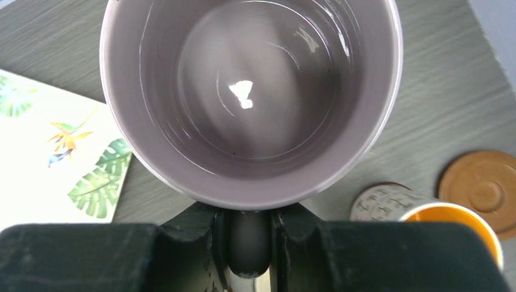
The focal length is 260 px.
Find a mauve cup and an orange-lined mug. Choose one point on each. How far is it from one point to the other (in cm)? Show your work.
Mauve cup: at (251, 84), depth ≈ 15.8 cm
Orange-lined mug: at (387, 203), depth ≈ 25.1 cm
Gap across the image ≈ 15.8 cm
Depth gap = 25.1 − 15.8 = 9.3 cm
Straight-line distance = √(gap across the image² + depth gap²) = √(15.8² + 9.3²) = 18.3 cm
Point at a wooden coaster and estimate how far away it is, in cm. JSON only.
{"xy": [477, 187], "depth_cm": 31.7}
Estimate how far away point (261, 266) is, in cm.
10.0
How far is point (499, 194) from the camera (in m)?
0.32
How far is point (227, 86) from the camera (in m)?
0.16
